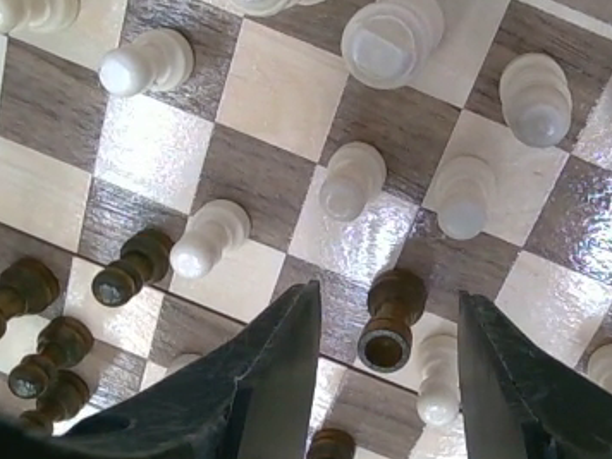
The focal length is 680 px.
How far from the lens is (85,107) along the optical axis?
197 mm

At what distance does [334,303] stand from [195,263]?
0.05 metres

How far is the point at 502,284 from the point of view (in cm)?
18.6

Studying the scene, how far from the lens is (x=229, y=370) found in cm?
9.7

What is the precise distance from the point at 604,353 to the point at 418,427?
0.209 feet

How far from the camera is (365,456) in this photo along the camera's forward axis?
223 millimetres

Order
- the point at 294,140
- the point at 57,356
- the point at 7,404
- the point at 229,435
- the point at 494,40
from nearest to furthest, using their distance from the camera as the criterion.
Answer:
the point at 229,435 < the point at 494,40 < the point at 294,140 < the point at 57,356 < the point at 7,404

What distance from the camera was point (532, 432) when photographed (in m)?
0.07

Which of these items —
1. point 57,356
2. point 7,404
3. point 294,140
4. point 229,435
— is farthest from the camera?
point 7,404

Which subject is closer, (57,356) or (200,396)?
(200,396)

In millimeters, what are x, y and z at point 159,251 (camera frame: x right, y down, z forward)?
(-42, 6, 203)

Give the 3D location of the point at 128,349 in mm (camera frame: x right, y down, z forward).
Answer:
(-57, 39, 229)

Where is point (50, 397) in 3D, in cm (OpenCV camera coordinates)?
(-8.2, 5.5, 23.1)

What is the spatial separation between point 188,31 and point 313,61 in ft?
0.11

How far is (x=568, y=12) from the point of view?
0.507 feet

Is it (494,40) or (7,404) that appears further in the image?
(7,404)

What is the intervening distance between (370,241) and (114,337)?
0.306ft

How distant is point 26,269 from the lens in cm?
21.9

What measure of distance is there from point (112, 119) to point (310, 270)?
70 mm

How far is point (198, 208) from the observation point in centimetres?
19.5

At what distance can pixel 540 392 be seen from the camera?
83 millimetres

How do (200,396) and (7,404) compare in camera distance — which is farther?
(7,404)

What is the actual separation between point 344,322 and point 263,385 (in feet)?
0.37
